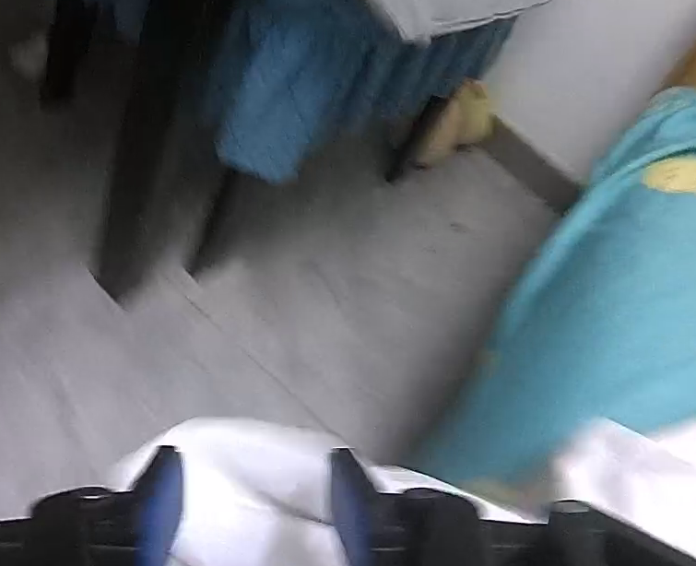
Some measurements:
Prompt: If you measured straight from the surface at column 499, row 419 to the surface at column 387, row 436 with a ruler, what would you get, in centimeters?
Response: 38.8 centimeters

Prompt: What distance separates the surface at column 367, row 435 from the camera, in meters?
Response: 0.694 meters

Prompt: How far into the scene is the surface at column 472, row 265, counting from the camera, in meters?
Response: 0.916 meters

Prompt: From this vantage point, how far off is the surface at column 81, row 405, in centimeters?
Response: 58.3 centimeters

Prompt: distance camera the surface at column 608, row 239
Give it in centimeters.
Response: 42.5 centimeters

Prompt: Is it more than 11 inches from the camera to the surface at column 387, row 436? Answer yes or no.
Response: yes

